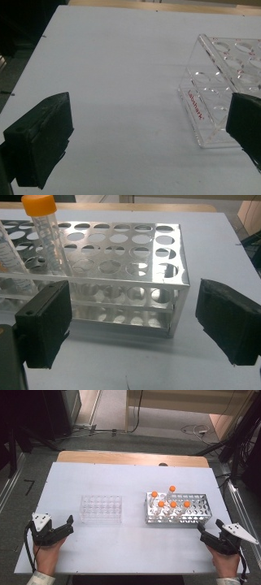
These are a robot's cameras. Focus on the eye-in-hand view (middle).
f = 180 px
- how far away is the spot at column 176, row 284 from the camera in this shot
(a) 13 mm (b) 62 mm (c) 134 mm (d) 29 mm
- c
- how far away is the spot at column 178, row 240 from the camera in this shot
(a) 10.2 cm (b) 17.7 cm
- b
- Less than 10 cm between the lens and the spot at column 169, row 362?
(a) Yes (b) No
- b
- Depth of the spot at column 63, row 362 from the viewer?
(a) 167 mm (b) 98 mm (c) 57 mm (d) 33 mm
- a
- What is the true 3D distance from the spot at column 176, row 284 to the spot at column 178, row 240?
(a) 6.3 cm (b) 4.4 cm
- a
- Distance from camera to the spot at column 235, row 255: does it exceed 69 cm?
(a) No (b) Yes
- a
